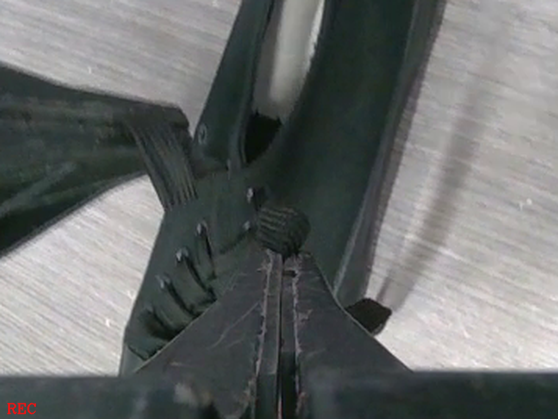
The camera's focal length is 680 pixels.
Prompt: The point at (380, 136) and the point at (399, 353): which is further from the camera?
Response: The point at (399, 353)

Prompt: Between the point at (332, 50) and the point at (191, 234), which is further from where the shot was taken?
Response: The point at (191, 234)

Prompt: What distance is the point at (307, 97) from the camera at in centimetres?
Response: 22.2 centimeters

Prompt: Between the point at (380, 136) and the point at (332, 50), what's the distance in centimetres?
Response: 4.1 centimeters

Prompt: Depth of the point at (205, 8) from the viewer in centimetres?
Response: 30.0 centimeters

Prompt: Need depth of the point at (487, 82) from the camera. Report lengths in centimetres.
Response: 25.1 centimeters

